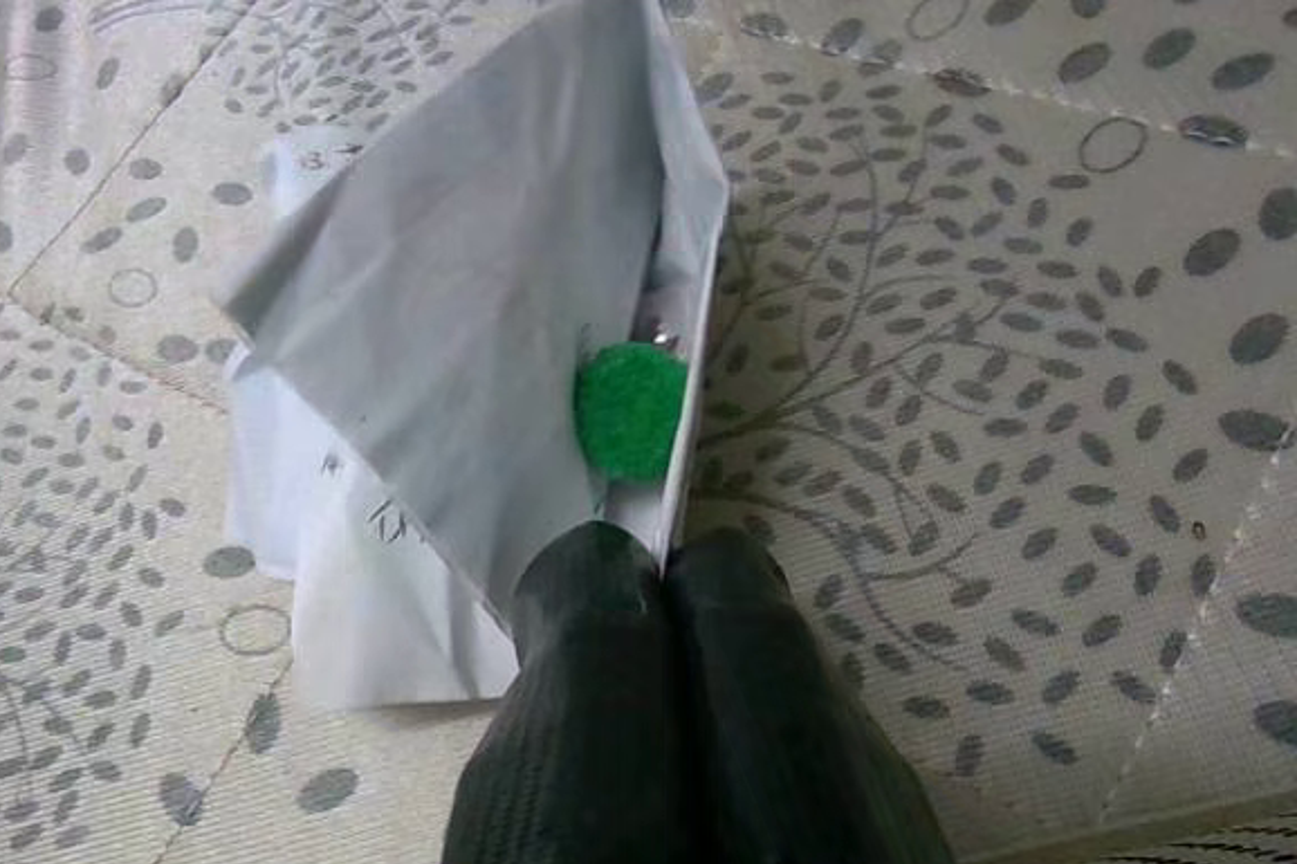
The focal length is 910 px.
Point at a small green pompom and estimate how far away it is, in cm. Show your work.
Position in the image: (631, 409)
Edge pixels: (629, 342), (629, 485)
Size in the image = 485 - 342 = 143 px
Actual size: about 2.0 cm
Distance = focal length * actual size / size in the image = 910 * 2.0 / 143 = 12.7 cm
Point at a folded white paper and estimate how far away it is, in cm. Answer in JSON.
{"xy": [445, 380], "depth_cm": 11.3}
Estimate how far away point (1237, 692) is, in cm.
10.6
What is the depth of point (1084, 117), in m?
0.138
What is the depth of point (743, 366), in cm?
13.5
